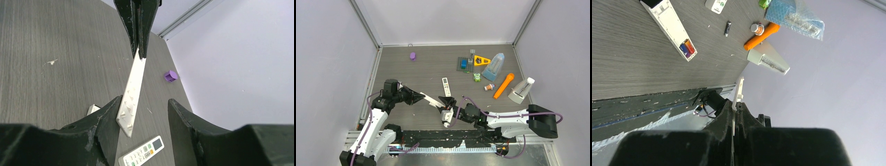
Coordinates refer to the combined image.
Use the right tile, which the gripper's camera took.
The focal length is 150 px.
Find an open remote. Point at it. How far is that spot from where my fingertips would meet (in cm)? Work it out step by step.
Where the fingertips would meet: at (735, 101), depth ~ 14.9 cm
Open remote: at (670, 29), depth ~ 23.0 cm
Forward = object depth - fingertip depth = 23.0 - 14.9 = 8.1 cm
Right of the fingertips ~ -10.3 cm
Down from the fingertips ~ -10.2 cm
Distance = sqrt(forward**2 + right**2 + down**2) = sqrt(8.1**2 + (-10.3)**2 + (-10.2)**2) = 16.6 cm
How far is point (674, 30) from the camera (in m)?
0.239
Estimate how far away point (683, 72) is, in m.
0.378
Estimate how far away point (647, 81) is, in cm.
29.5
